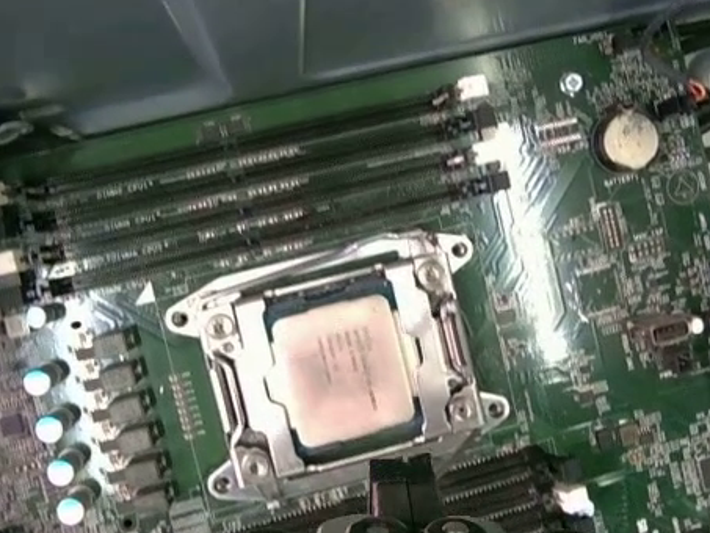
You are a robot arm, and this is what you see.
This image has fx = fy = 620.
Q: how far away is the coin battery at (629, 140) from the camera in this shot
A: 20.7 centimeters.
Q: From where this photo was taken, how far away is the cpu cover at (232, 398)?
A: 20.1 centimeters.
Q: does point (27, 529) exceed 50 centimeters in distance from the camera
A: No.
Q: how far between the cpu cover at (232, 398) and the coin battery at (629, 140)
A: 15.7 centimeters.
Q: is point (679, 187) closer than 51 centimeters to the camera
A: Yes.
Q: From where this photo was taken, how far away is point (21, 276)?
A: 18.0 centimeters.
